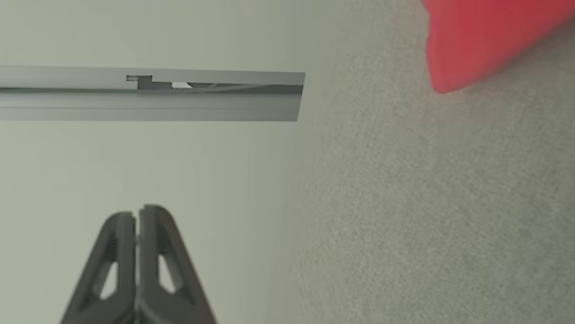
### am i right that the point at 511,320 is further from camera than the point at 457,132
no

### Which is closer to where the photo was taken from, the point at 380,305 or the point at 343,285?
point at 380,305

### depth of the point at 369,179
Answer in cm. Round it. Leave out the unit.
32

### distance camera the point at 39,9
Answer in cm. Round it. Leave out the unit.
64

